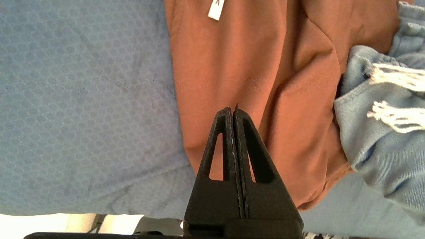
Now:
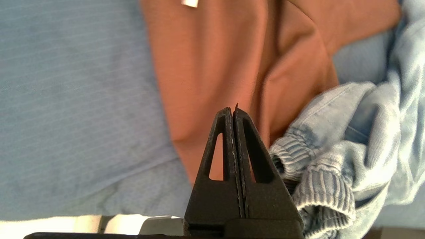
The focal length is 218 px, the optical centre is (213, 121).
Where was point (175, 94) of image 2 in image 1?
[192, 103]
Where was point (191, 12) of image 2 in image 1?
[213, 24]
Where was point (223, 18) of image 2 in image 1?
[245, 32]
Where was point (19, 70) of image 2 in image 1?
[43, 72]
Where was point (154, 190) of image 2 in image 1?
[163, 194]
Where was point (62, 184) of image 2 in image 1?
[75, 184]
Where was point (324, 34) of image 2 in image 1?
[339, 53]
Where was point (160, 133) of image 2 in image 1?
[173, 140]
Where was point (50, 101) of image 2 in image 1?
[70, 103]
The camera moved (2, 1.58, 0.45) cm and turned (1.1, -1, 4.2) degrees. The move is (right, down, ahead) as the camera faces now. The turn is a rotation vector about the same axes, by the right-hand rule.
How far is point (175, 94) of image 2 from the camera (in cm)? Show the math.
Same point in image 1: (192, 103)
Lens distortion: small
Without the rotation = (192, 103) rotated by (-1.1, 1, -4.2) degrees = (195, 109)
Parallax in x = 195 − 175 = 20 px
Pixels from centre = 195 − 213 = -18 px
Depth = (focal length × move right − pixels from centre × move ahead) / parallax = (218 × 2 − (-18) × 0.45) / 20 = (436 − (-8.1)) / 20 = 444.1 / 20 = 22.2 cm
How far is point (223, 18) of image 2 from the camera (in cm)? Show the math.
Same point in image 1: (245, 32)
Lens distortion: small
Without the rotation = (245, 32) rotated by (-1.1, 1, -4.2) degrees = (242, 34)
Parallax in x = 242 − 223 = 19 px
Pixels from centre = 242 − 213 = 29 px
Depth = (focal length × move right − pixels from centre × move ahead) / parallax = (218 × 2 − 29 × 0.45) / 19 = (436 − 13.05) / 19 = 422.95 / 19 = 22.3 cm
